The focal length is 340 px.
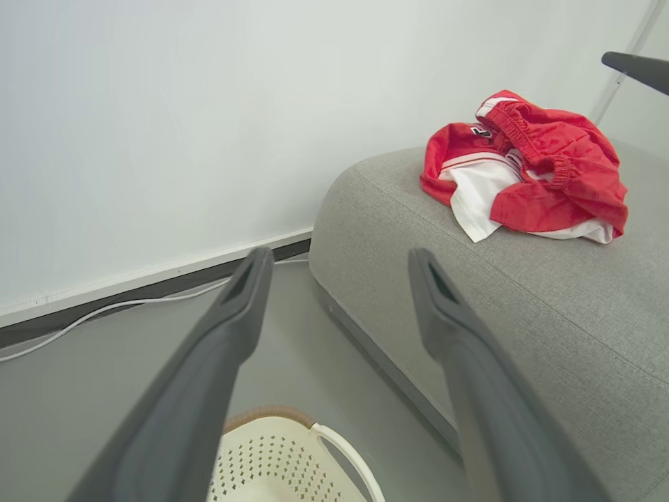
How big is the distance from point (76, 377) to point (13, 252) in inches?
7.45

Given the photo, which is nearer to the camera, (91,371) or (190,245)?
(91,371)

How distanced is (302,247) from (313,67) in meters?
0.38

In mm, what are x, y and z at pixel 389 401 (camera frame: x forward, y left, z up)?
(544, -87, -240)

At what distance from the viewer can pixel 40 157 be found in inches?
14.86

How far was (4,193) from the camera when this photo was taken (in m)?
0.37

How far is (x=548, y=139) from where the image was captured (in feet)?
1.25

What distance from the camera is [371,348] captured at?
0.54 m

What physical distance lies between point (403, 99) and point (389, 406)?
23.72 inches

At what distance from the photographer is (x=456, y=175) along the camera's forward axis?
413 millimetres

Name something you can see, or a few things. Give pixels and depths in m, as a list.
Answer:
- seat (579, 321): 0.323 m
- clothing (530, 175): 0.385 m

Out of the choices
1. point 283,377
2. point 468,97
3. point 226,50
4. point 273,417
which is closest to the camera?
point 273,417

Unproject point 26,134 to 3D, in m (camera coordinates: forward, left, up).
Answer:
(0.357, 0.347, 0.131)

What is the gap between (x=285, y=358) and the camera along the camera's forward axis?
1.853 ft

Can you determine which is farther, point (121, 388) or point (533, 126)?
point (121, 388)

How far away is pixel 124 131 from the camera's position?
0.42 meters

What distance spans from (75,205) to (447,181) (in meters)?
0.49

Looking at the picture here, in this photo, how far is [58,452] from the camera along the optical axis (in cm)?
39.0
